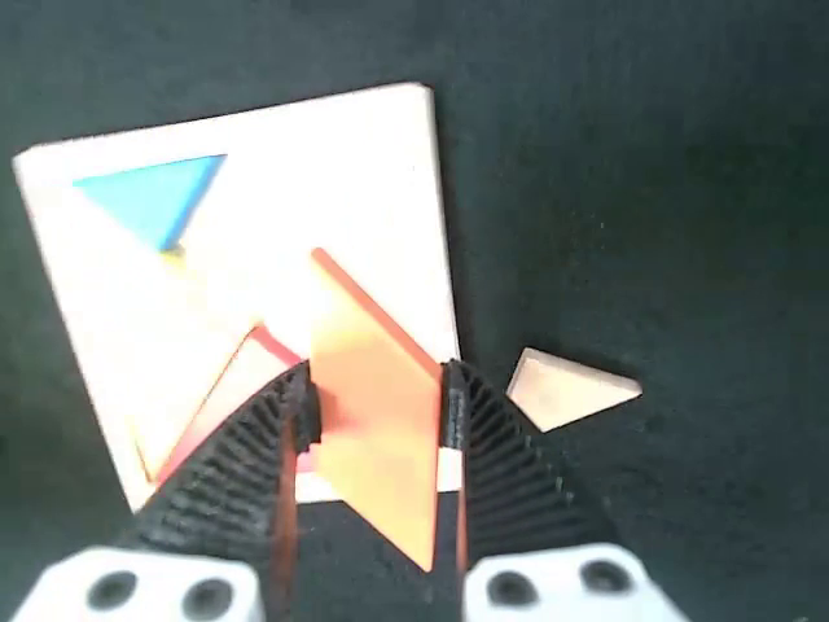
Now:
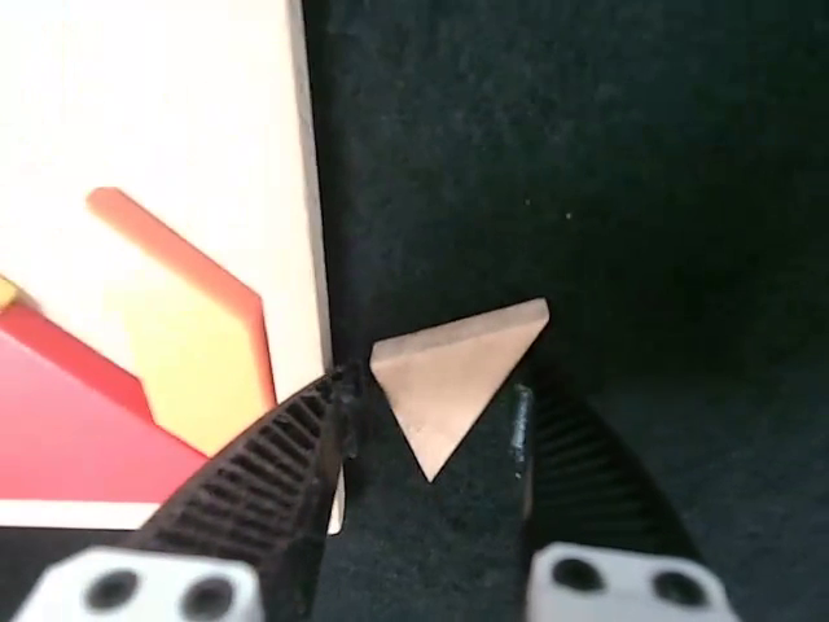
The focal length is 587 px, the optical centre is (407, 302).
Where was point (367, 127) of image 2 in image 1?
[468, 172]
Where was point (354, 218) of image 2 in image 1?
[465, 231]
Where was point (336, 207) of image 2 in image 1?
[453, 226]
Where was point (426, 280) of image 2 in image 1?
[516, 268]
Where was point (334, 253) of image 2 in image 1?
[454, 257]
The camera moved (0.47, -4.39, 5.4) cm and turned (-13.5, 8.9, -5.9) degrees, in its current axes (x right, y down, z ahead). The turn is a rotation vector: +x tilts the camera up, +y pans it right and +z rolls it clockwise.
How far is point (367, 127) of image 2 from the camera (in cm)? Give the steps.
Match in image 1: (468, 172)
Lens distortion: small
With the camera's turn undone = (468, 172) rotated by (13.5, -8.9, 5.9) degrees = (399, 20)
Parallax in y = 20 - 127 = -107 px
Pixels from centre = 20 - 302 = -282 px
Depth = (focal length * move down - pixels from centre * move ahead) / parallax = (587 * (-4.39) - (-282) * 5.4) / (-107) = (-2576.93 - (-1522.8)) / (-107) = -1054.13 / (-107) = 9.9 cm
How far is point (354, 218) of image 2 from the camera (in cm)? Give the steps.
Match in image 1: (465, 231)
Lens distortion: small
With the camera's turn undone = (465, 231) rotated by (13.5, -8.9, 5.9) degrees = (389, 86)
Parallax in y = 86 - 218 = -132 px
Pixels from centre = 86 - 302 = -216 px
Depth = (focal length * move down - pixels from centre * move ahead) / parallax = (587 * (-4.39) - (-216) * 5.4) / (-132) = (-2576.93 - (-1166.4)) / (-132) = -1410.53 / (-132) = 10.7 cm
